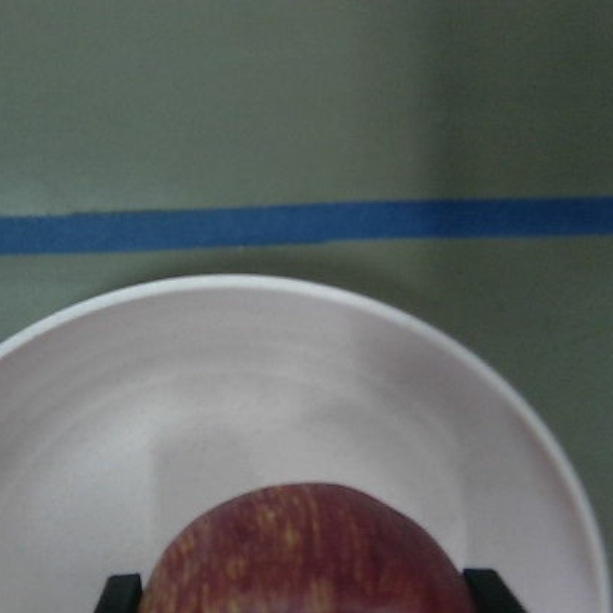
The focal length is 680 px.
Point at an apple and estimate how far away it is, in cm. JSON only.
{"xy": [302, 597], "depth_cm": 11.7}
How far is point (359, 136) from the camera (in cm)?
18.0
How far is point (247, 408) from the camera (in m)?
0.189
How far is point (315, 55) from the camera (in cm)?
17.6
